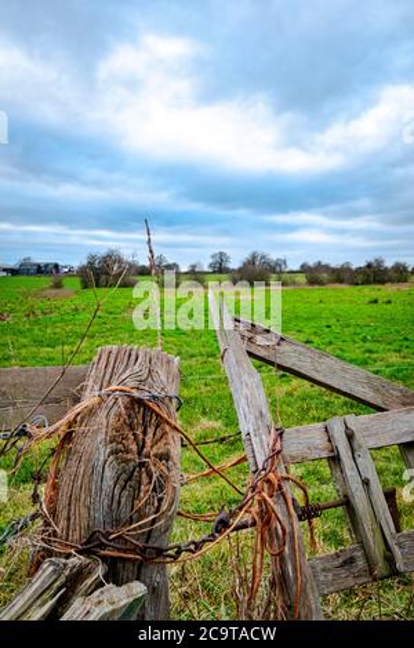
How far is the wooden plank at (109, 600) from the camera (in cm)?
141.9
